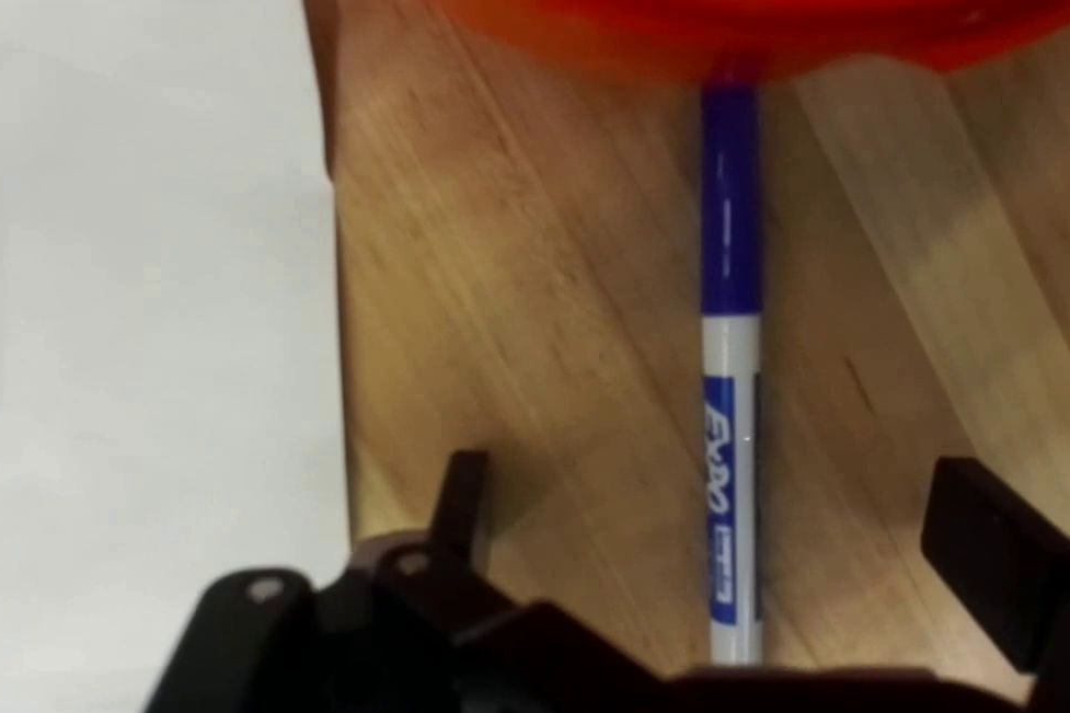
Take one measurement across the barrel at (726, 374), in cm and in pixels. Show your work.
Physical size: about 1.1 cm
Endpoints: (702, 374), (758, 374)
Size in the image = 758 - 702 = 56 px
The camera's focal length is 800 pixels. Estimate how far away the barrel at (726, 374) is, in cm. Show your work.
Depth = focal length * physical size / size in the image = 800 * 1.1 / 56 = 15.7 cm
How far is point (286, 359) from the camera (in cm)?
15.7
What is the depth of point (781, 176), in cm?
15.9
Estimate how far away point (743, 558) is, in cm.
16.1
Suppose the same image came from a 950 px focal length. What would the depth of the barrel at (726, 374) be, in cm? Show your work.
Depth = focal length * physical size / size in the image = 950 * 1.1 / 56 = 18.7 cm
